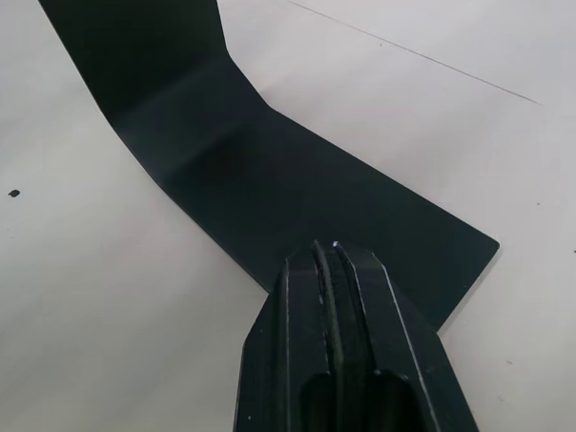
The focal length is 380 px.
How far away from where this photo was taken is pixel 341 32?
0.169 metres

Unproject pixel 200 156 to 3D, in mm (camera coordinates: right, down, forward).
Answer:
(-30, -20, 128)

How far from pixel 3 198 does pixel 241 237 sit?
81 millimetres

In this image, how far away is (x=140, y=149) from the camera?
126 mm

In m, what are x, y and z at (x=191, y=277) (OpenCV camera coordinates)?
(-0.026, 0.017, 0.103)

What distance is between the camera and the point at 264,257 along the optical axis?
111 millimetres

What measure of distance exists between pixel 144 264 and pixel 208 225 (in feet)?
0.069

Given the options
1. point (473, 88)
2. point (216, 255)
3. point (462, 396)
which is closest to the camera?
point (462, 396)

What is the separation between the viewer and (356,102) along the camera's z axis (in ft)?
0.461

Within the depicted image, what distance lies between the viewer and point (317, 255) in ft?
0.263

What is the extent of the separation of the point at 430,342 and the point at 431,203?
0.062 metres

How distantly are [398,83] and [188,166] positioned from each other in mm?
86

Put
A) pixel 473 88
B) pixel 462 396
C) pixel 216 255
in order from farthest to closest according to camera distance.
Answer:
pixel 473 88 → pixel 216 255 → pixel 462 396

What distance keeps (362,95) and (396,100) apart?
12mm

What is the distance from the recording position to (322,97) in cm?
14.2

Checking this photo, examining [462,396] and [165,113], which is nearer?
[462,396]

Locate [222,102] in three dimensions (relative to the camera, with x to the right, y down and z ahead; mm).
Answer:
(-24, -41, 137)

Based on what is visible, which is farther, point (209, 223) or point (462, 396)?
point (209, 223)

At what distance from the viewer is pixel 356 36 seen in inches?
6.55

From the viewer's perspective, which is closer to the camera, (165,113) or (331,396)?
(331,396)

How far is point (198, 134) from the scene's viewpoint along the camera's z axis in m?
0.130

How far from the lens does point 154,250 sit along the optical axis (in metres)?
0.109

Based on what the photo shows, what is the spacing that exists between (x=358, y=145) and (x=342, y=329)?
8.1 cm
